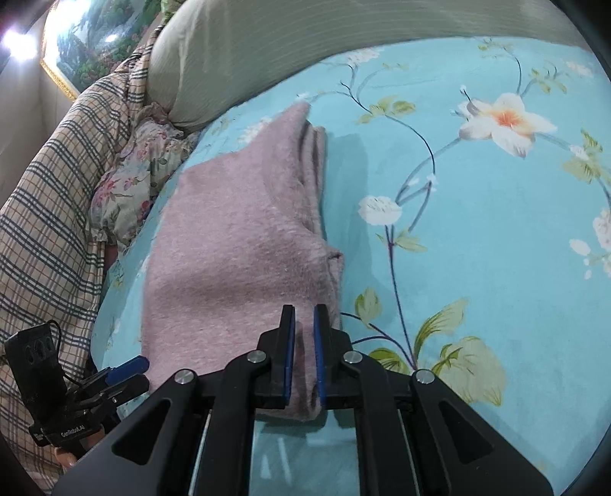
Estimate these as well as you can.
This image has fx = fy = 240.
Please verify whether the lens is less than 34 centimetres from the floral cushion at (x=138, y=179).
No.
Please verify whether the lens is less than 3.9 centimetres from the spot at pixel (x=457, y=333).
No.
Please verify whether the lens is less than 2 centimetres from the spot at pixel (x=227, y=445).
No.
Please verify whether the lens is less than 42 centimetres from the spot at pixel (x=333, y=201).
Yes.
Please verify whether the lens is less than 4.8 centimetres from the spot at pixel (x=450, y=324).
No.
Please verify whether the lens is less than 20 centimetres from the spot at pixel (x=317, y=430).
Yes.
